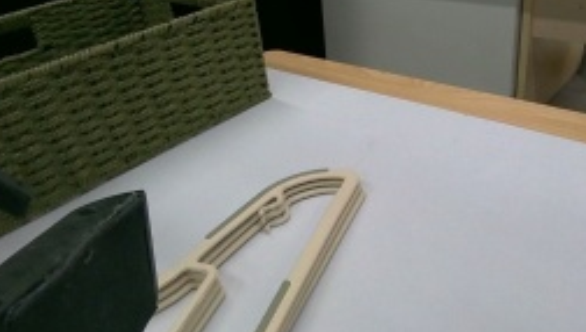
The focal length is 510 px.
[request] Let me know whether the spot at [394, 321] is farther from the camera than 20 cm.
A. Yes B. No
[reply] A. Yes
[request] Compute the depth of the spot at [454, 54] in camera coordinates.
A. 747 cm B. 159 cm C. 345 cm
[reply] B. 159 cm
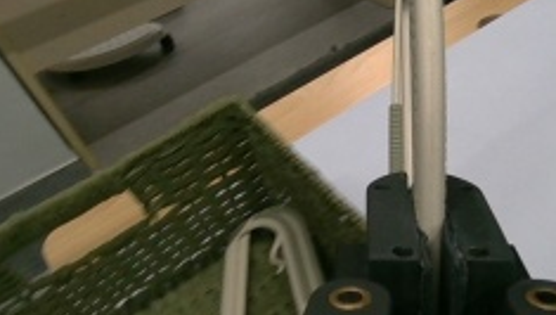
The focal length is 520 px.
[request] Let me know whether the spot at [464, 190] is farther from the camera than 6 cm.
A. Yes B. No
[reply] A. Yes
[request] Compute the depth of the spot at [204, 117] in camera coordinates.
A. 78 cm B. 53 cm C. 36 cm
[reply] C. 36 cm
